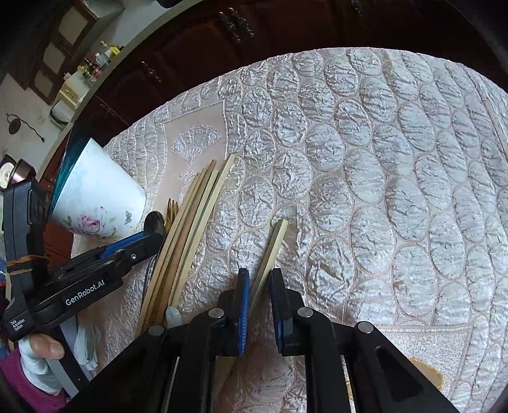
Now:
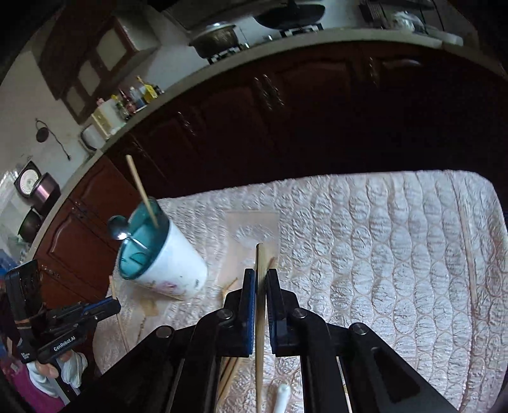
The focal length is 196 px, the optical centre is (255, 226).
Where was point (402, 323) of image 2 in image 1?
[443, 254]
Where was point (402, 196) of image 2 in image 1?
[402, 67]
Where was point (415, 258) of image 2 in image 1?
[443, 150]
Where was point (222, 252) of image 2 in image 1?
[161, 173]
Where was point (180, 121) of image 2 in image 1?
[145, 70]
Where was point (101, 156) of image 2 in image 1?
[72, 127]
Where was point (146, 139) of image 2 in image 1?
[113, 98]
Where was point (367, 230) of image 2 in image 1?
[359, 105]
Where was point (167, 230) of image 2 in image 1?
[80, 148]
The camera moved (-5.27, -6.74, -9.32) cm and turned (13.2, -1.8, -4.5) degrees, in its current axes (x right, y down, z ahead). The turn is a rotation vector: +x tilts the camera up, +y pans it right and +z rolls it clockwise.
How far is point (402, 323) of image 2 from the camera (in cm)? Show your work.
Match in image 1: (443, 254)
Lens distortion: too large to triangulate
Depth by eye ≈ 16.0 cm
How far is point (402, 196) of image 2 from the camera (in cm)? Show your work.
Match in image 1: (402, 67)
Lens distortion: too large to triangulate
Depth by eye ≈ 21.0 cm
